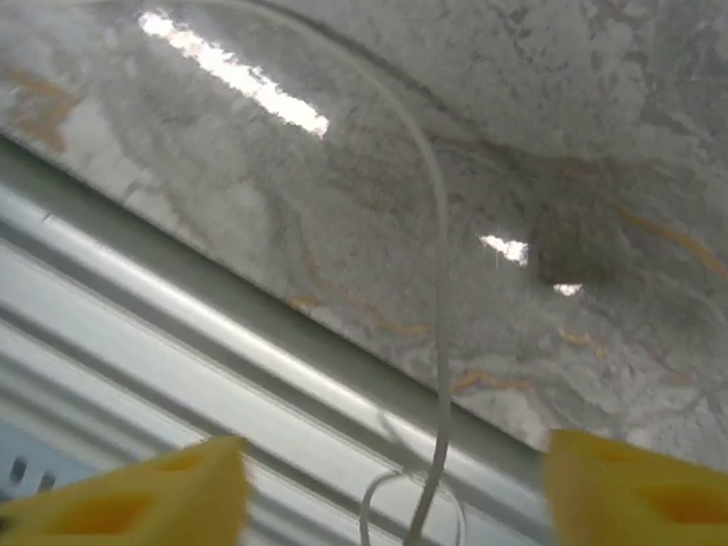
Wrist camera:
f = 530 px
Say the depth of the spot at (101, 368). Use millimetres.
156 millimetres
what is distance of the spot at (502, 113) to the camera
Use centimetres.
9.8 centimetres
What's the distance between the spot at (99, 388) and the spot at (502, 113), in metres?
0.136 metres
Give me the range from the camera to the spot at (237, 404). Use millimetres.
149 millimetres
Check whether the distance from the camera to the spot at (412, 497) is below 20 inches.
Yes
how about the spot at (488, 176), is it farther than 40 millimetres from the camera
Yes
